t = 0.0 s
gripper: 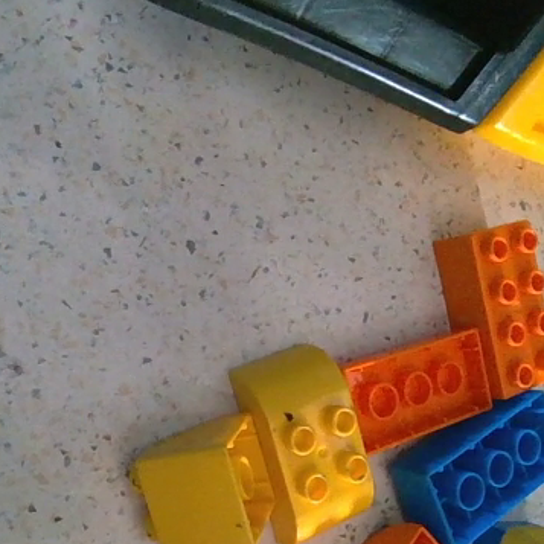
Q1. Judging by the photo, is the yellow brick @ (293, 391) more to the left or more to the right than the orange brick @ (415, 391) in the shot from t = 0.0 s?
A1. left

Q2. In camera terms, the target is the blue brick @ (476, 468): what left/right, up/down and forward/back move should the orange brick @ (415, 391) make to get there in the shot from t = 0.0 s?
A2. 2.0 centimetres to the right, 2.7 centimetres down, 0.6 centimetres back

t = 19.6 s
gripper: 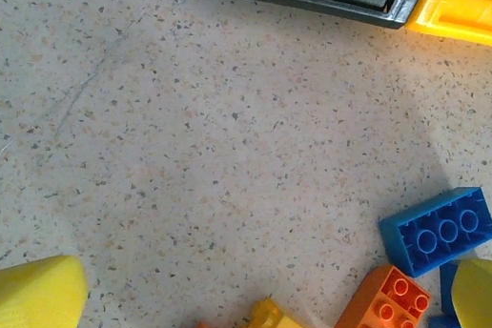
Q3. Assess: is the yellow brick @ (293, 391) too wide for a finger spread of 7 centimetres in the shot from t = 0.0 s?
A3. no

